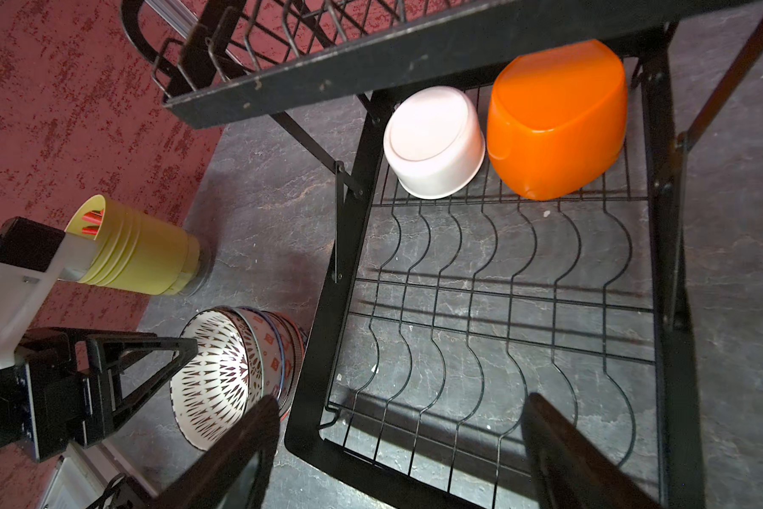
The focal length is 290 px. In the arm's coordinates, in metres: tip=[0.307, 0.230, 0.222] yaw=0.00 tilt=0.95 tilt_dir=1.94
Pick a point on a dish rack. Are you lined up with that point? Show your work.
Dish rack: pixel (490, 297)
Where the gripper would land, going straight down: (493, 388)
Gap right in the image ≈ 0.010 m
Gap up in the image ≈ 0.076 m
Image right, in the arm's axes = (cos(yaw), sin(yaw)) = (cos(0.00), sin(0.00)) = (1.000, 0.000)
Image up, in the arm's axes = (-sin(yaw), cos(yaw)) = (0.000, 1.000)
Move = gap right × image right + gap up × image up = 0.010 × (1.000, 0.000) + 0.076 × (0.000, 1.000) = (0.010, 0.076) m
New position = tip + move = (0.307, 0.230) + (0.010, 0.076) = (0.317, 0.306) m
Length of the move = √(0.010² + 0.076²) = 0.077 m
Lined up (within 0.02 m)? 0.077 ≥ 0.02, so no
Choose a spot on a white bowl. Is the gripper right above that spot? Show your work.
White bowl: pixel (433, 137)
Where the gripper would land, going straight down: (493, 388)
Gap right in the image ≈ -0.017 m
Gap up in the image ≈ 0.217 m
Image right, in the arm's axes = (cos(yaw), sin(yaw)) = (cos(0.00), sin(0.00)) = (1.000, 0.000)
Image up, in the arm's axes = (-sin(yaw), cos(yaw)) = (0.000, 1.000)
Move = gap right × image right + gap up × image up = -0.017 × (1.000, 0.000) + 0.217 × (0.000, 1.000) = (-0.017, 0.217) m
New position = tip + move = (0.307, 0.230) + (-0.017, 0.217) = (0.290, 0.447) m
Length of the move = √((-0.017)² + 0.217²) = 0.218 m
Lined up (within 0.02 m)? 0.218 ≥ 0.02, so no
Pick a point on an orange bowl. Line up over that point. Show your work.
Orange bowl: pixel (558, 105)
Where the gripper would land, going straight down: (493, 388)
Gap right in the image ≈ 0.088 m
Gap up in the image ≈ 0.186 m
Image right, in the arm's axes = (cos(yaw), sin(yaw)) = (cos(0.00), sin(0.00)) = (1.000, 0.000)
Image up, in the arm's axes = (-sin(yaw), cos(yaw)) = (0.000, 1.000)
Move = gap right × image right + gap up × image up = 0.088 × (1.000, 0.000) + 0.186 × (0.000, 1.000) = (0.088, 0.186) m
New position = tip + move = (0.307, 0.230) + (0.088, 0.186) = (0.395, 0.416) m
Length of the move = √(0.088² + 0.186²) = 0.206 m
Lined up before moving (within 0.02 m)? 0.206 ≥ 0.02, so no
